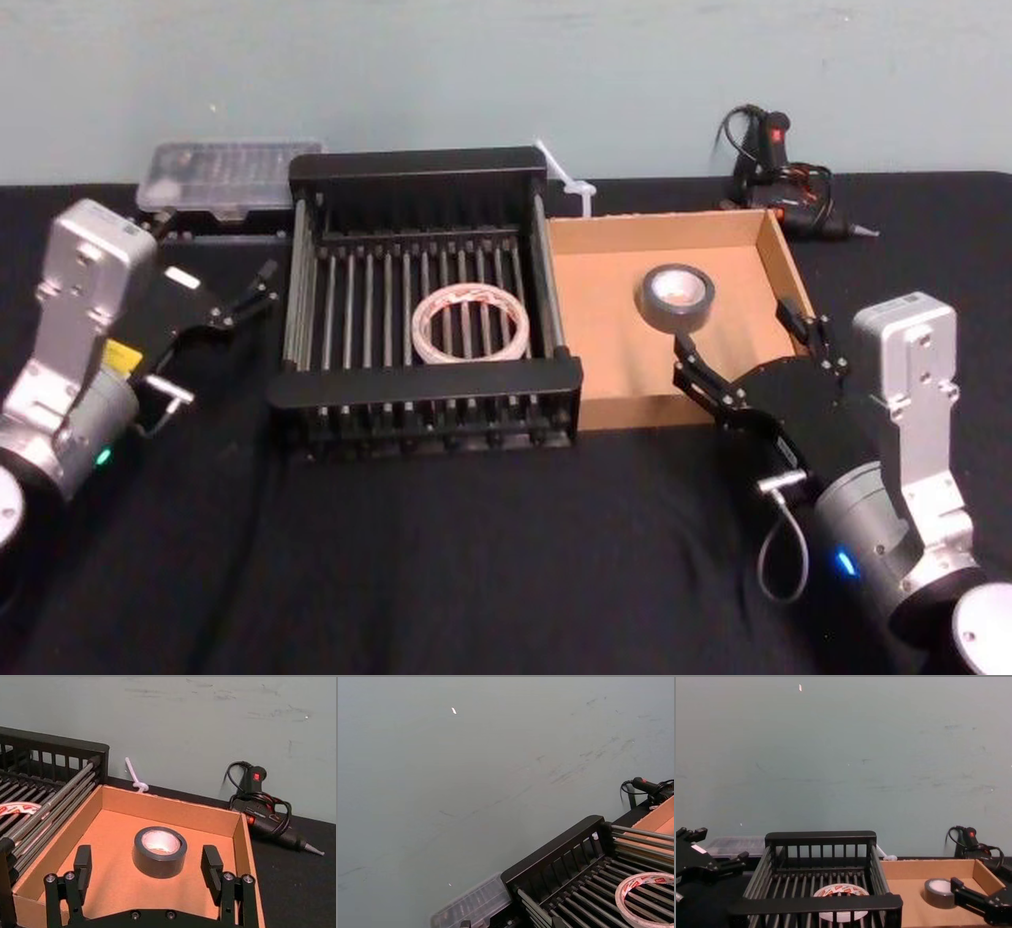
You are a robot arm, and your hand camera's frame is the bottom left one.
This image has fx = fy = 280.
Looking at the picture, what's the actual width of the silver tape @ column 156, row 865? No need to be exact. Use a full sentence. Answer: Width-wise, the silver tape @ column 156, row 865 comes in at 0.05 metres.
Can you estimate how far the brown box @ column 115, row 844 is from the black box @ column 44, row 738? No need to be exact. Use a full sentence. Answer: In the real scene, the black box @ column 44, row 738 and the brown box @ column 115, row 844 are separated by 0.19 metres, point to point.
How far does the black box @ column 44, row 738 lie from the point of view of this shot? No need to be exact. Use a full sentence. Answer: The black box @ column 44, row 738 appears at a camera distance of 0.41 metres.
